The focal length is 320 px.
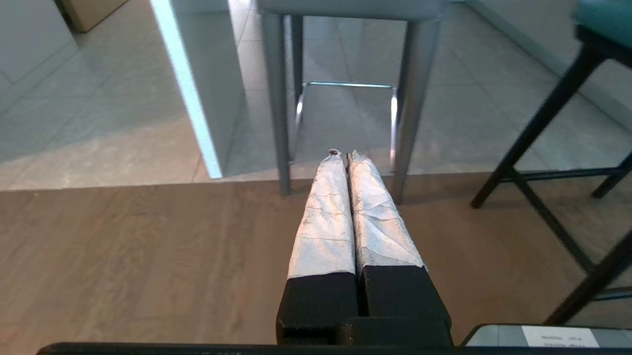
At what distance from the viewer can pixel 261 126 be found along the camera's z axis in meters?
1.29

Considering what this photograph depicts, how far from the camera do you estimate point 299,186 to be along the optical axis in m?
1.05

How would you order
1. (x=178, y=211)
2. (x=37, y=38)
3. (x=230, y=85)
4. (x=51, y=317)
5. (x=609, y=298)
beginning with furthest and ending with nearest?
(x=37, y=38) > (x=230, y=85) > (x=178, y=211) > (x=51, y=317) > (x=609, y=298)

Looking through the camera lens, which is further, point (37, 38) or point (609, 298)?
point (37, 38)

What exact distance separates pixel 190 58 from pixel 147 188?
0.48 m

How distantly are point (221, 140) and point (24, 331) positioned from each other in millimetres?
704

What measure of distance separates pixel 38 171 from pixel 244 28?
143.3 cm

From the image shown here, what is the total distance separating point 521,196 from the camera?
100.9cm

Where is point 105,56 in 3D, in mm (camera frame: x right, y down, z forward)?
(-1204, -711, 1810)

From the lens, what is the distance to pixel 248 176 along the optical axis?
3.576ft

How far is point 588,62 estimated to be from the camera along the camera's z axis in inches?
23.33

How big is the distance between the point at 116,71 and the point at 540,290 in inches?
79.56

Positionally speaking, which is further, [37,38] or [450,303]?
[37,38]

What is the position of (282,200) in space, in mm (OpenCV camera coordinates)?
(-106, 61, 1010)

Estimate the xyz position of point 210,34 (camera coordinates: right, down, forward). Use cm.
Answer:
(-32.6, -44.8, 97.6)

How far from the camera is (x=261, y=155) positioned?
45.86 inches

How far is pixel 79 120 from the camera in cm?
135.2

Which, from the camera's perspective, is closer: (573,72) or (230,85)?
(573,72)

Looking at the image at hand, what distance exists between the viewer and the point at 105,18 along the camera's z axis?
2251mm

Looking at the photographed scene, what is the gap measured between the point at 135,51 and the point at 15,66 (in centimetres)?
55.8

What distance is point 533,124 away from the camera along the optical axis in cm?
72.9

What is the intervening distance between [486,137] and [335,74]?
30.47 inches

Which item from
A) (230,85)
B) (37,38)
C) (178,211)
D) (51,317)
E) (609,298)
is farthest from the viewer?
(37,38)
